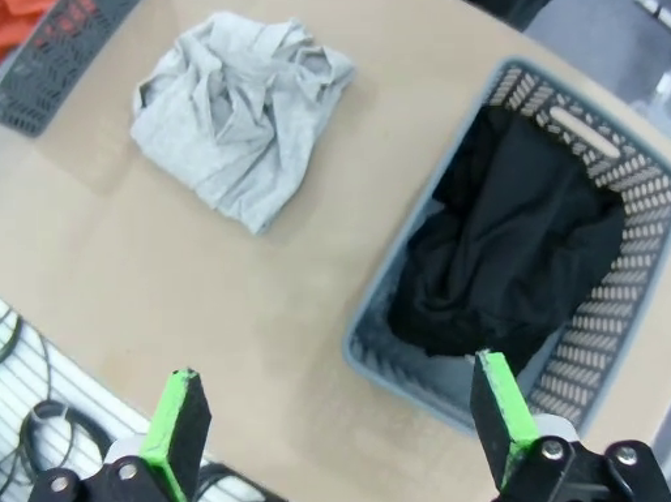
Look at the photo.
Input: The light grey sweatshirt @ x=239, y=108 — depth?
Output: 43.7 cm
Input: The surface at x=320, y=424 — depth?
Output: 47.1 cm
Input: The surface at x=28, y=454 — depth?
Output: 58.9 cm
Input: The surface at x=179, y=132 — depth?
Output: 45.5 cm
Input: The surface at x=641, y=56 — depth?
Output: 142.7 cm
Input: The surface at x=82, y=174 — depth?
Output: 50.2 cm
